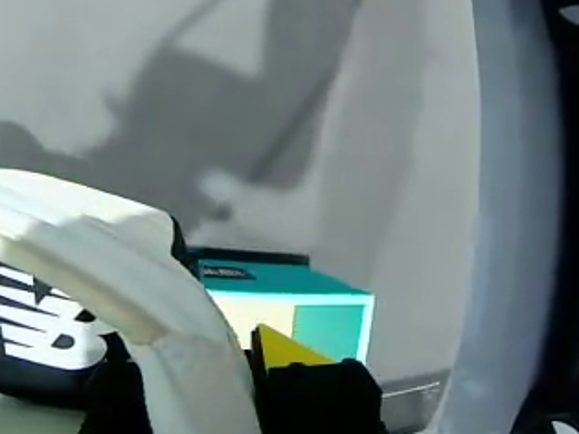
Operator: camera to the spot at pixel column 528, row 197 distance pls
Robot: The spot at pixel column 528, row 197 sits 166.4 cm from the camera.
Operator: camera to the spot at pixel column 267, row 282 distance pls
Robot: The spot at pixel column 267, row 282 sits 30.7 cm from the camera.
Operator: camera to the shoebox at column 307, row 298 distance pls
Robot: The shoebox at column 307, row 298 sits 27.6 cm from the camera.
Operator: camera to the spot at pixel column 300, row 293 distance pls
Robot: The spot at pixel column 300, row 293 sits 27.7 cm from the camera.
Operator: camera to the spot at pixel column 493, row 278 distance pls
Robot: The spot at pixel column 493, row 278 sits 159.9 cm from the camera.
